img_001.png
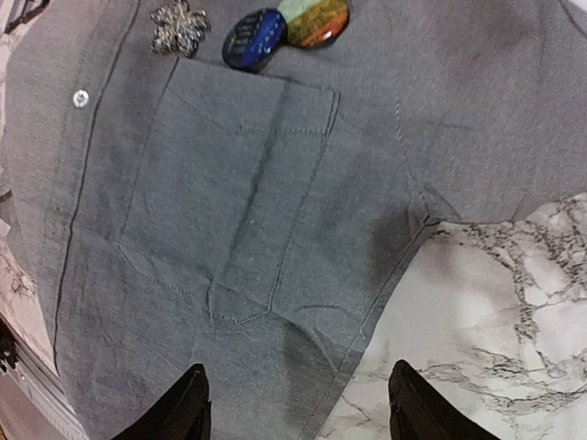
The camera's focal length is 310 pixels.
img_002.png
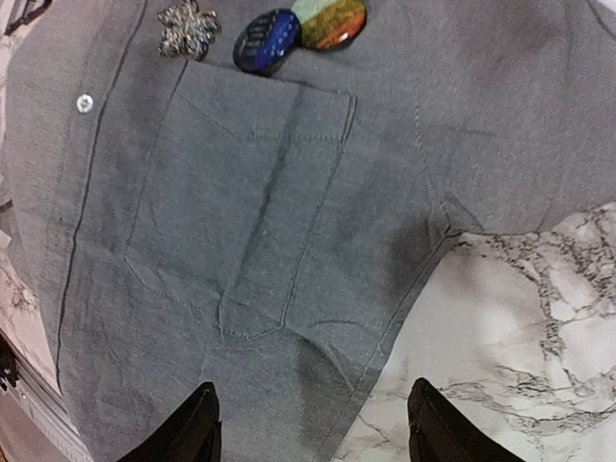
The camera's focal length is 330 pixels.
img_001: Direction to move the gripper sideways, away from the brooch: right.
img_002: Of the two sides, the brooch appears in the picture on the left.
